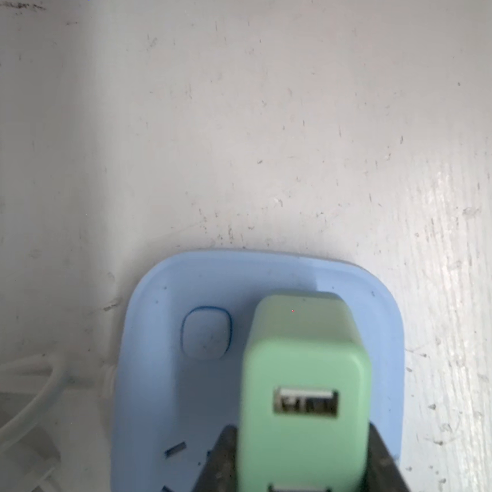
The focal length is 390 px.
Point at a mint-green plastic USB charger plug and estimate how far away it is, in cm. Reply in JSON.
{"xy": [304, 362], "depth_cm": 7.4}
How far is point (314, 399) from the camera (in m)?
0.075
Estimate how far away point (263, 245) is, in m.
0.163
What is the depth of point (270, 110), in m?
0.166
